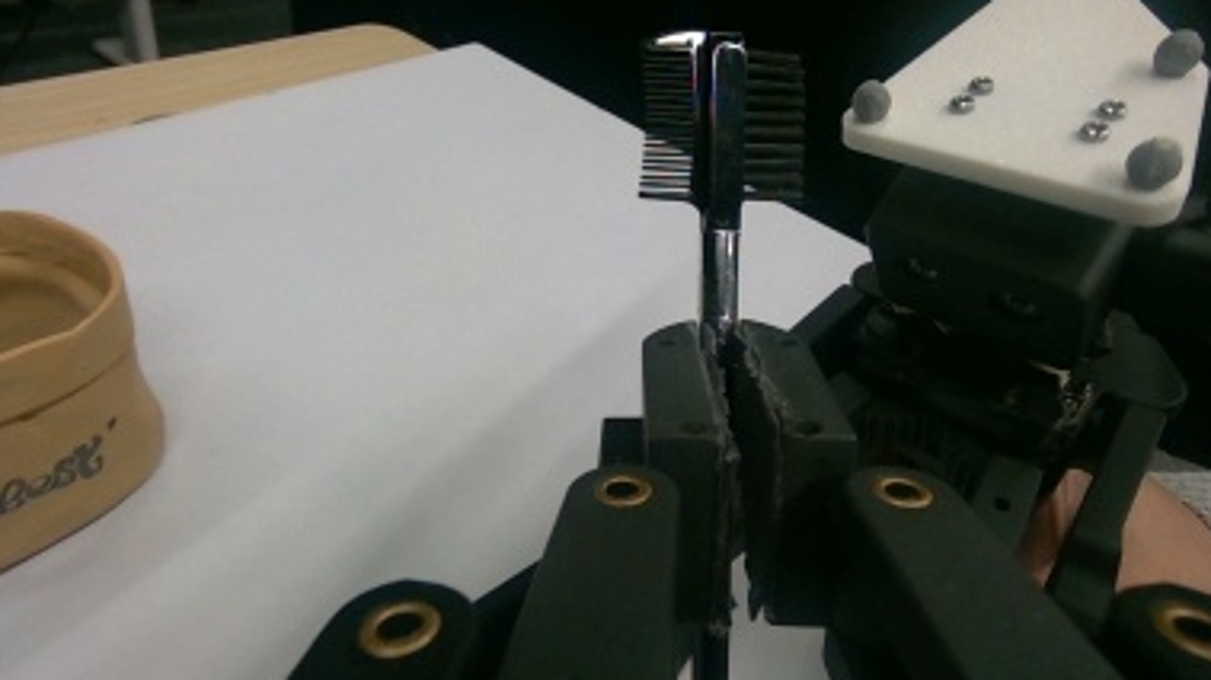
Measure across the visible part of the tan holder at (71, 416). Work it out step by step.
Physical span ≈ 9.1 cm
Edges: (73, 228), (73, 531)
Apparent span = 531 - 228 = 303 px
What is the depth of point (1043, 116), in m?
0.126
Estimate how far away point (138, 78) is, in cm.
44.6
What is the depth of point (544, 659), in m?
0.052
